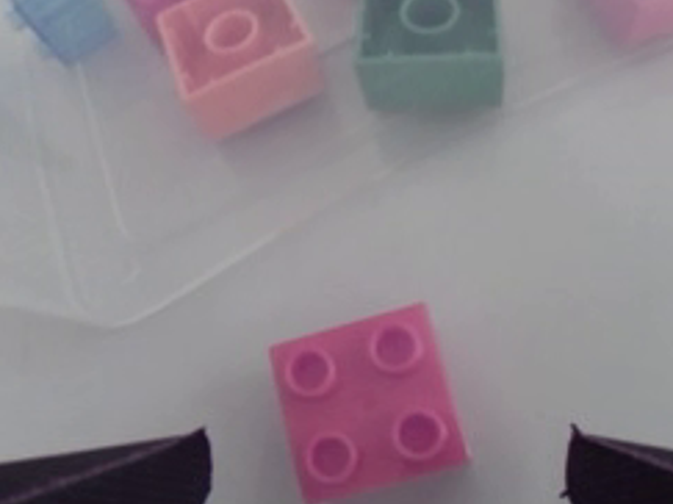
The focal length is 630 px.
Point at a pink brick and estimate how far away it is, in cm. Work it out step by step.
Location: (369, 400)
Edges: (342, 324), (388, 487)
Span in the image = √((388 − 342)² + (487 − 324)²) = 169 px
True span ≈ 3.1 cm
Depth = focal length × true span ÷ span in the image = 630 × 3.1 ÷ 169 = 11.6 cm
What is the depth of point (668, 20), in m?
0.137
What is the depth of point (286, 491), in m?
0.128
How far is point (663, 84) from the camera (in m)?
0.144
